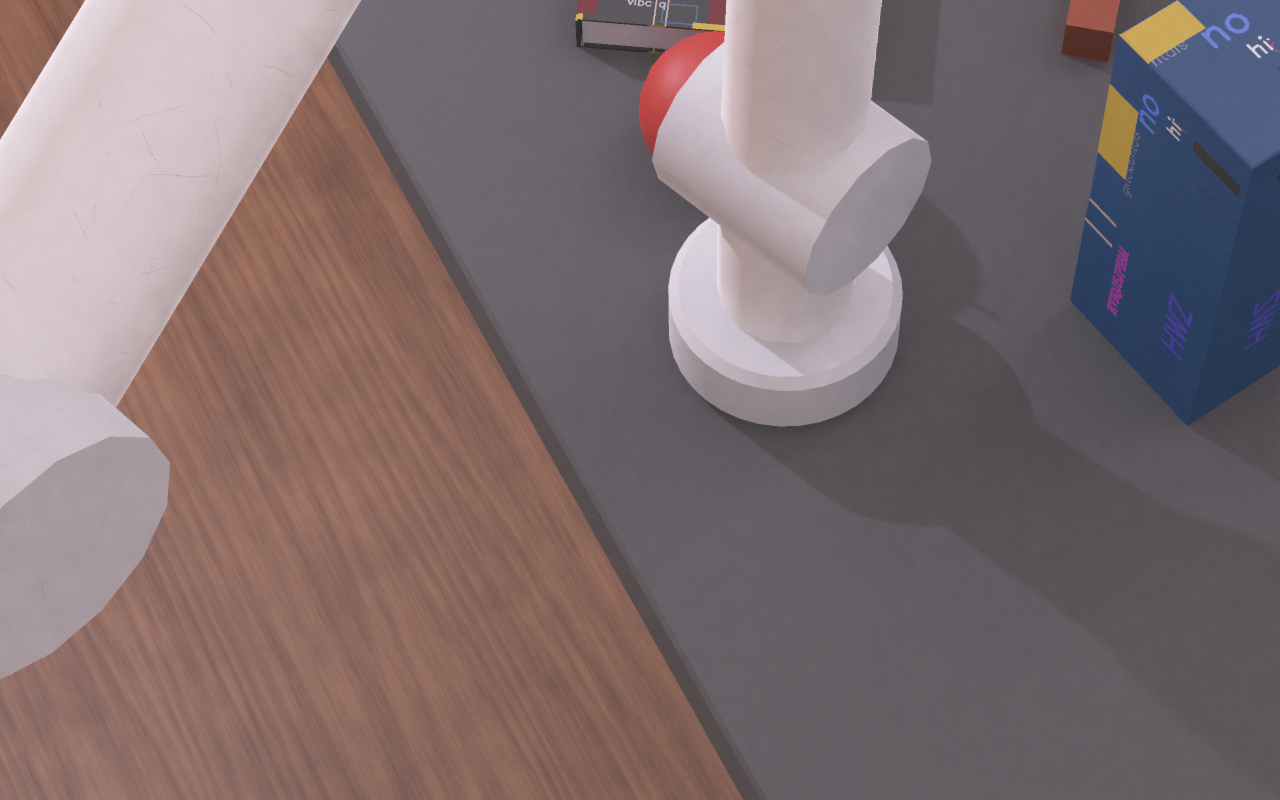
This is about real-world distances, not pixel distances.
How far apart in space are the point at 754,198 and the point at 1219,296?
18.0 centimetres

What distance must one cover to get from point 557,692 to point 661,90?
0.844m

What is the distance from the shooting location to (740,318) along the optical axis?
50.74 inches

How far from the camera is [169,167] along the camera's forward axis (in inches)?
29.49

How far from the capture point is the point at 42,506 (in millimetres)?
733

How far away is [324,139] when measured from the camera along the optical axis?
2.347 metres

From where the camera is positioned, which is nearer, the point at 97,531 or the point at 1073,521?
the point at 97,531

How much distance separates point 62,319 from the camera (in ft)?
2.441

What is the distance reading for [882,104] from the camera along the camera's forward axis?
1.395 m

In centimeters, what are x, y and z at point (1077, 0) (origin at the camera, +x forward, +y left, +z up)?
(139.7, -18.6, 17.0)

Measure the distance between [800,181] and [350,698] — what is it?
3.260 feet

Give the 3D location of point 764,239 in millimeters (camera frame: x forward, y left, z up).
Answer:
(1211, -46, 59)

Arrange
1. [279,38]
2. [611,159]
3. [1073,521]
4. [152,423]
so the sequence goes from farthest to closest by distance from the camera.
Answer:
[152,423]
[611,159]
[1073,521]
[279,38]

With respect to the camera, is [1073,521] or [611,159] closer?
[1073,521]

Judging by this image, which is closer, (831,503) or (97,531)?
(97,531)

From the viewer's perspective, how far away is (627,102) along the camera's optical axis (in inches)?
55.00

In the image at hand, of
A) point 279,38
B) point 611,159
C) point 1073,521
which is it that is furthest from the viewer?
point 611,159

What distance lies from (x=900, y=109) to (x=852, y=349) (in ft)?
0.488

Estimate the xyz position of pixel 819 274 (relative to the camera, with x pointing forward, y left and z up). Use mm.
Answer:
(1216, -66, 46)

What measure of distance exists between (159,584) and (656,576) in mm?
942

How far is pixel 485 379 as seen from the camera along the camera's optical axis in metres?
2.241

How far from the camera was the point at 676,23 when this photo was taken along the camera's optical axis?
1.394 m

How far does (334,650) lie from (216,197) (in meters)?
1.393
